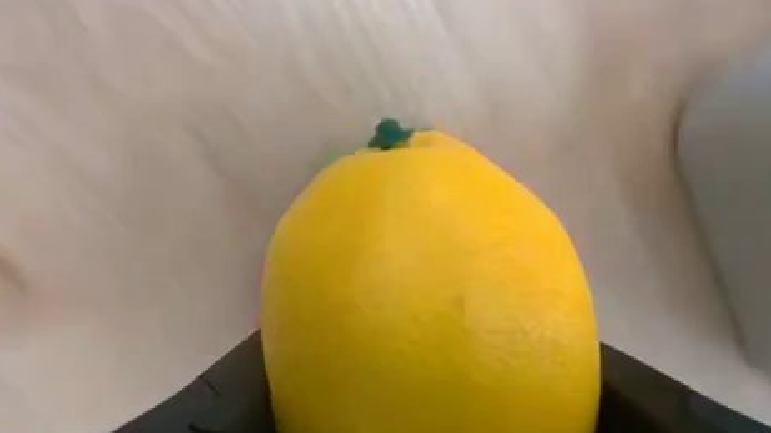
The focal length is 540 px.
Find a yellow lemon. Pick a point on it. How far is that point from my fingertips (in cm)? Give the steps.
Where the fingertips would meet: at (436, 338), depth ≈ 10.9 cm
Yellow lemon: at (428, 338), depth ≈ 6.7 cm
Forward = object depth − fingertip depth = 6.7 − 10.9 = -4.2 cm
Right of the fingertips ≈ -0.5 cm
Down from the fingertips ≈ -0.7 cm
Straight-line distance = √(forward² + right² + down²) = √((-4.2)² + (-0.5)² + (-0.7)²) = 4.3 cm
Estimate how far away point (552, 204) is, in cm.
17.6
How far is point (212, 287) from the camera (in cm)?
18.1
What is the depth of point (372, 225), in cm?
7.1
